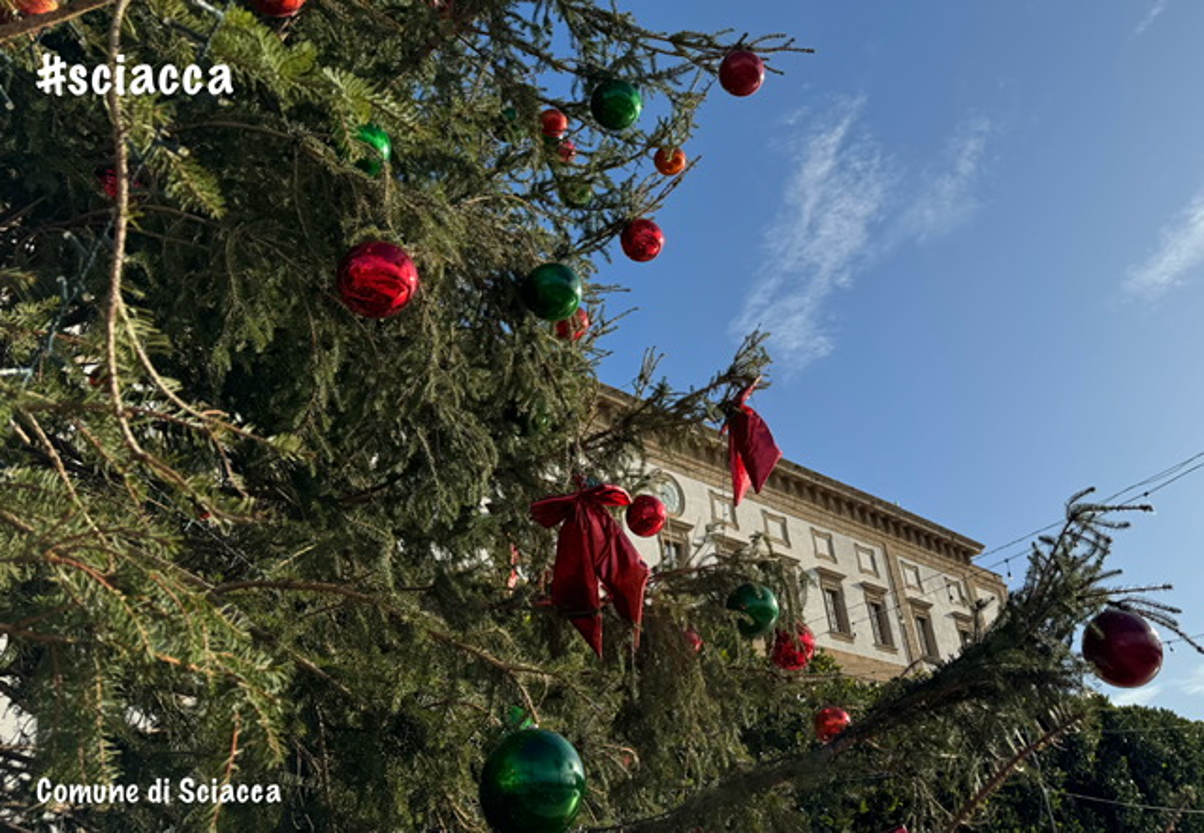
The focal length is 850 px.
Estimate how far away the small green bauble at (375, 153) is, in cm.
311.7
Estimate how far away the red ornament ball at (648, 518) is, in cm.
507.8
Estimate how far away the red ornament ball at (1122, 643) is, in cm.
260.9
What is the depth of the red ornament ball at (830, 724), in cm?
600.8
